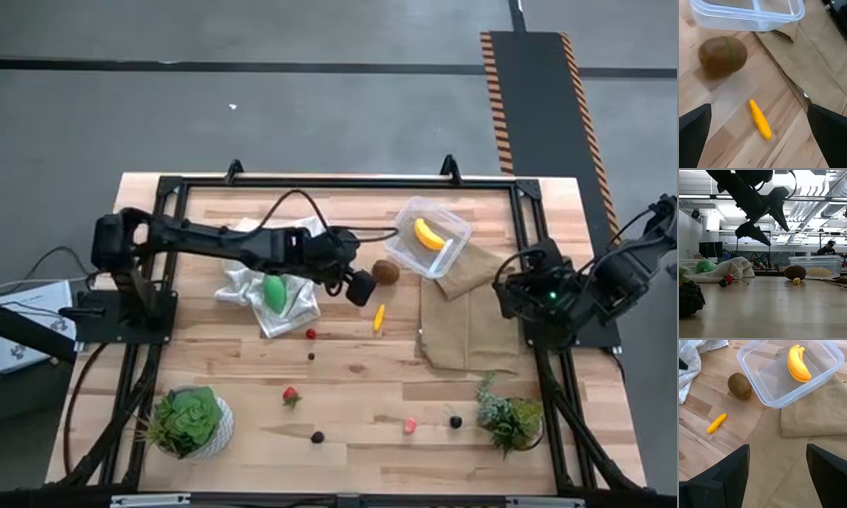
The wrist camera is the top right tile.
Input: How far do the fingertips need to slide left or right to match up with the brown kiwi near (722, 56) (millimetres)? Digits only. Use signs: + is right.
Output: -43
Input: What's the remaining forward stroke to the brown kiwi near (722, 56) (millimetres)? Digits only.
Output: 90
